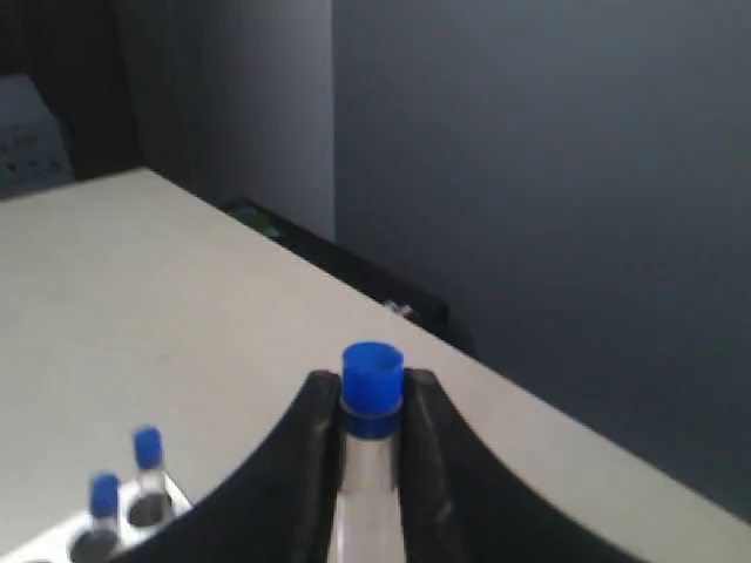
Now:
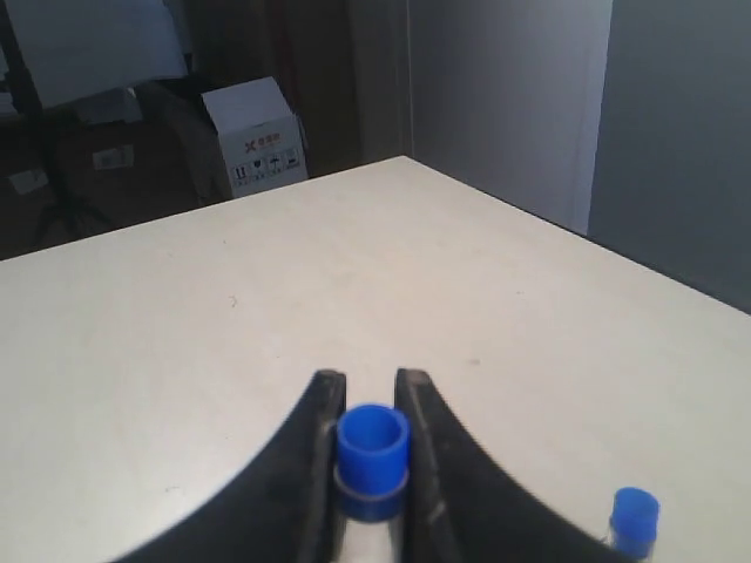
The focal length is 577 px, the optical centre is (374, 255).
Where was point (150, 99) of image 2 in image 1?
out of view
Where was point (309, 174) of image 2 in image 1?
[74, 179]
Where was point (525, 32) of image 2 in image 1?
[272, 58]
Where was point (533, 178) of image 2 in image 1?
[290, 189]
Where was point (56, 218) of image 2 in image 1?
out of view
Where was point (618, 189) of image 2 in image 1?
[352, 200]
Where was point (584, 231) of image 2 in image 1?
[331, 236]
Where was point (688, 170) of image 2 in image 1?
[395, 187]
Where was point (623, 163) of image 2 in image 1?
[353, 179]
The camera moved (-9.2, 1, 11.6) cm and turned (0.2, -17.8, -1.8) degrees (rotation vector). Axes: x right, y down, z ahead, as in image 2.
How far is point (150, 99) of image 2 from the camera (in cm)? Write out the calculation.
In image 1: out of view, so can't triangulate
Depth by eye ≈ 169.8 cm
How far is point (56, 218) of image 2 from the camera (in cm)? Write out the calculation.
In image 1: out of view, so can't triangulate
Depth by eye ≈ 148.4 cm
